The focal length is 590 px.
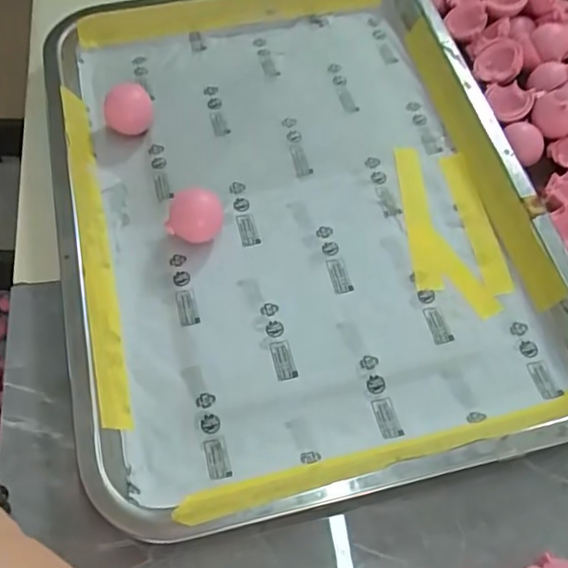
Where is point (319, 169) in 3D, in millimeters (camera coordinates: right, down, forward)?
(22, -71, 370)

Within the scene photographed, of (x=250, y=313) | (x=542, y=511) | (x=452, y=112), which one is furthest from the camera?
(x=452, y=112)

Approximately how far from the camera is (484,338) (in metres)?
0.312

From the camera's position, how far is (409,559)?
0.842ft

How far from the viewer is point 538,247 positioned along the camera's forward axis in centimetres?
32.4

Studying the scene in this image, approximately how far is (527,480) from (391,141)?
0.217 metres

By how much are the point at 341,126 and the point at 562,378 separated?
0.662 feet

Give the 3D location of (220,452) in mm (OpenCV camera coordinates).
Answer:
(-31, 81, 280)

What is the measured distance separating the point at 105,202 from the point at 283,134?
117 millimetres

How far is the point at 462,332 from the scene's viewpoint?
314mm

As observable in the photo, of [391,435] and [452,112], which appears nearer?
[391,435]

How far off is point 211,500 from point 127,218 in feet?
0.558

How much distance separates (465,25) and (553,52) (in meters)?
0.063

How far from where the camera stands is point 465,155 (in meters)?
0.374

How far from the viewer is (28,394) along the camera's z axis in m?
0.295

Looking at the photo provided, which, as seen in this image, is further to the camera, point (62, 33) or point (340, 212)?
point (62, 33)

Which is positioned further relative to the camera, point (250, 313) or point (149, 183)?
point (149, 183)

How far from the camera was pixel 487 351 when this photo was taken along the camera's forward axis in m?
0.309

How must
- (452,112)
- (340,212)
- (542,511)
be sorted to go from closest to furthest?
(542,511), (340,212), (452,112)

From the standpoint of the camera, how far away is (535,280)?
1.058 feet

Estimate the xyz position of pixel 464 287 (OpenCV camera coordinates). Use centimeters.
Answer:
(10.1, 0.2, 32.9)

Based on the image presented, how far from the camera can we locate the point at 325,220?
1.143 feet

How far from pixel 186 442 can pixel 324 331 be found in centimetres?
9.1
